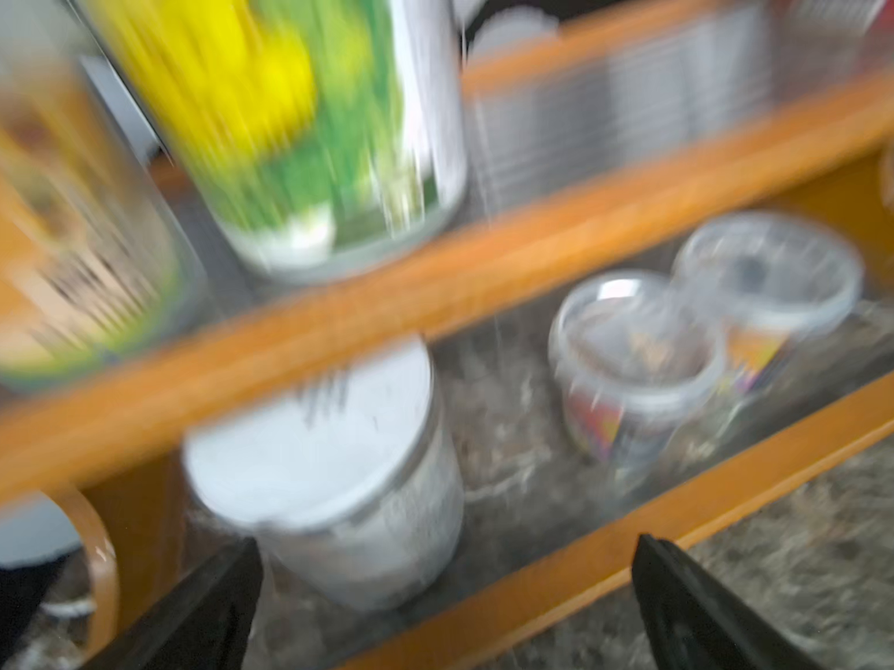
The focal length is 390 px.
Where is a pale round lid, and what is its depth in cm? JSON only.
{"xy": [289, 466], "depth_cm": 10.9}
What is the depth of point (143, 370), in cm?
8.4
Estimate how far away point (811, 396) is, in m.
0.220
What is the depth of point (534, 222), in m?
0.096
